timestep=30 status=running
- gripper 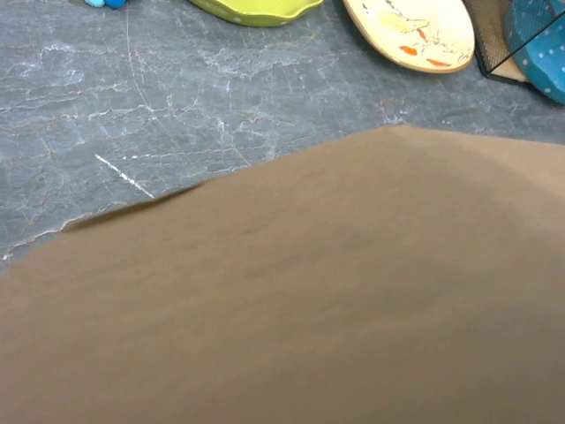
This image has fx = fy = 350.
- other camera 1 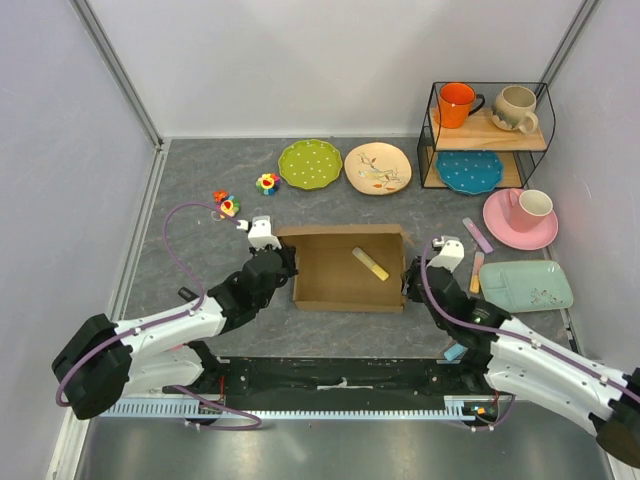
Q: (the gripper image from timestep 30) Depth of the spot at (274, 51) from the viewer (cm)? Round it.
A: 34
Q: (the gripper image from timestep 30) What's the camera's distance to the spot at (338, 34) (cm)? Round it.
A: 39
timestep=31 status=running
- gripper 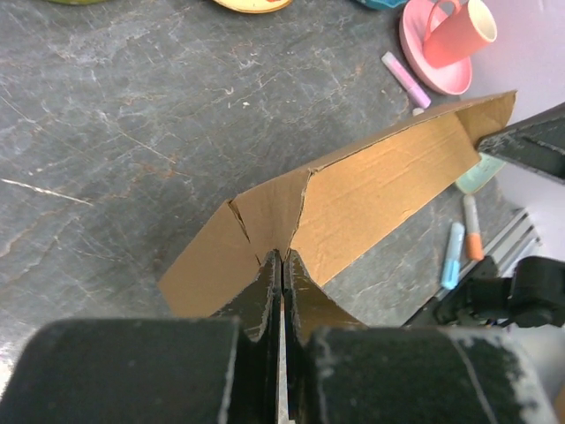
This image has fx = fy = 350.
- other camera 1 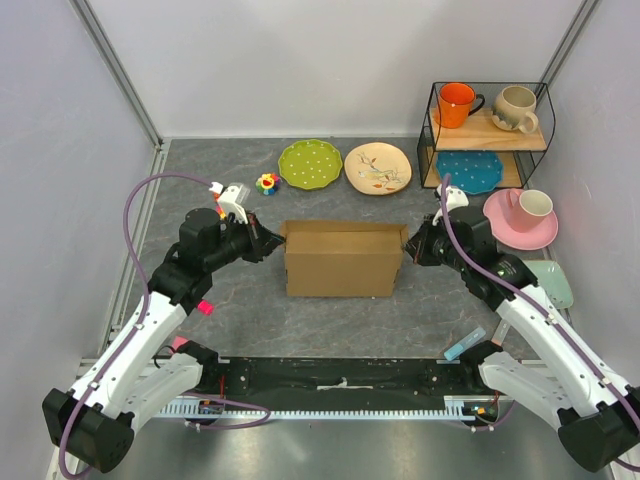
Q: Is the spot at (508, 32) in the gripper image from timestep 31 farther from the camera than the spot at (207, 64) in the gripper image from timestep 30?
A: Yes.
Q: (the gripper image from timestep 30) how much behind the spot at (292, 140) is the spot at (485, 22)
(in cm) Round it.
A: 17
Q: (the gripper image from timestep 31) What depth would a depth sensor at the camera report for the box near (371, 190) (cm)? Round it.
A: 22
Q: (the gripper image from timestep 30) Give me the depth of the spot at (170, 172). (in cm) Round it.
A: 27
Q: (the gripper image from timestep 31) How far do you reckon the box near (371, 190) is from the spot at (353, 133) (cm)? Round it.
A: 32
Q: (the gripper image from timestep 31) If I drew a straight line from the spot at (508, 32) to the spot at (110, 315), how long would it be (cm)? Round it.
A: 78
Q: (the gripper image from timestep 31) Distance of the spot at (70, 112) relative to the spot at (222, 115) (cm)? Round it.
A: 15
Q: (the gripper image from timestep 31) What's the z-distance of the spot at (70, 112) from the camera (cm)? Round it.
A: 32
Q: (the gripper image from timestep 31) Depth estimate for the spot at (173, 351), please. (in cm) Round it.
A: 3
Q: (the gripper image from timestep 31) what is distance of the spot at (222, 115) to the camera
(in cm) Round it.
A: 40
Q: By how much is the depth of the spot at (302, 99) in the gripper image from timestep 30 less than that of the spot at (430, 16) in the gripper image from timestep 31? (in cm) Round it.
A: 28
